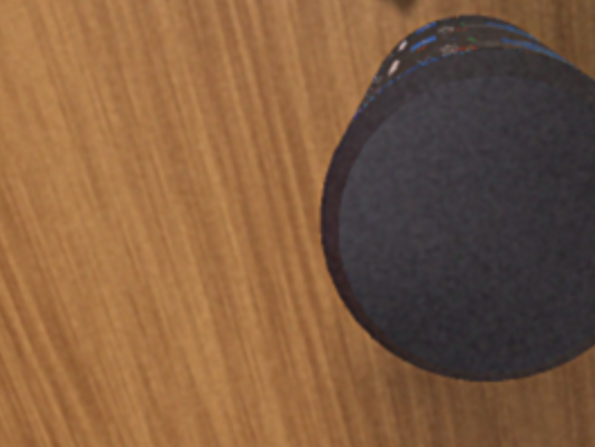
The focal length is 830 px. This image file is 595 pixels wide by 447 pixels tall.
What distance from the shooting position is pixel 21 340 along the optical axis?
31.6cm

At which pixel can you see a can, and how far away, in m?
[488, 205], 0.152 m

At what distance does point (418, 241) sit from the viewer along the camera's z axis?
156mm

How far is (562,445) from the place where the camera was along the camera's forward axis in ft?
0.971

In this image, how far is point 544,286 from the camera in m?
0.154
